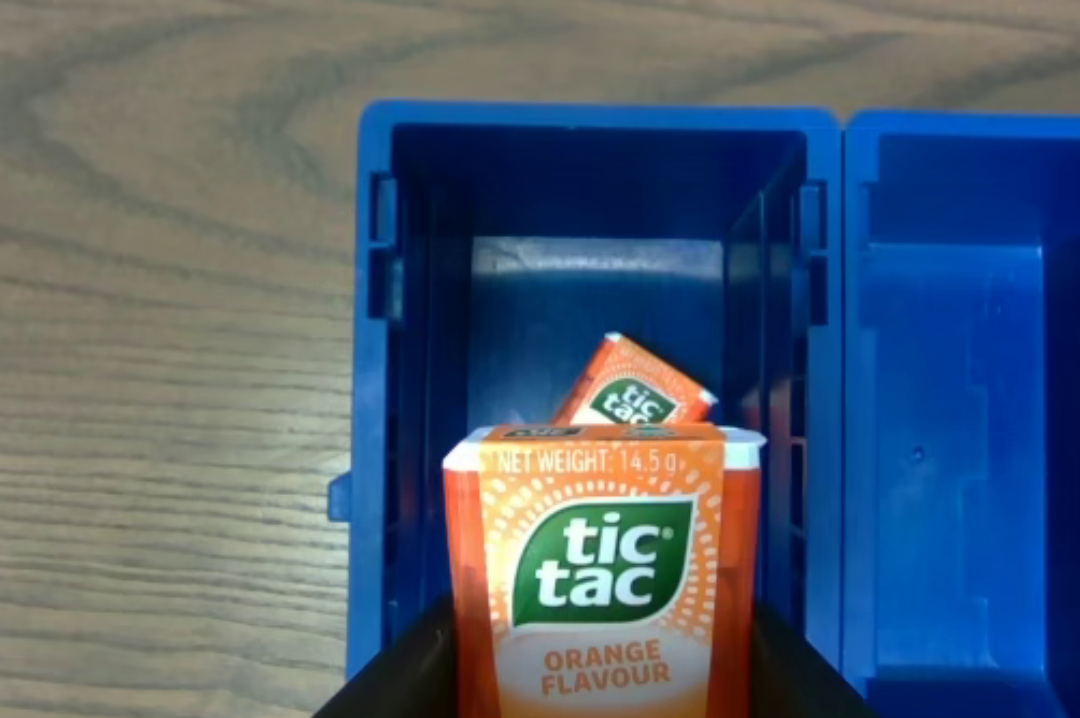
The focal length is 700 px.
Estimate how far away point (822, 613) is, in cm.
13.4
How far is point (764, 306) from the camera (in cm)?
17.2
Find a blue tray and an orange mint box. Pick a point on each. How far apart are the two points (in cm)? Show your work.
Blue tray: pixel (964, 295), depth ~ 21.9 cm
Orange mint box: pixel (601, 512), depth ~ 8.1 cm
Gap in the image plane ~ 12.5 cm
Depth gap = 21.9 - 8.1 = 13.8 cm
Total distance = sqrt(gap in the image plane**2 + depth gap**2) = sqrt(12.5**2 + 13.8**2) = 18.6 cm
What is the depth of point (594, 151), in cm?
15.6
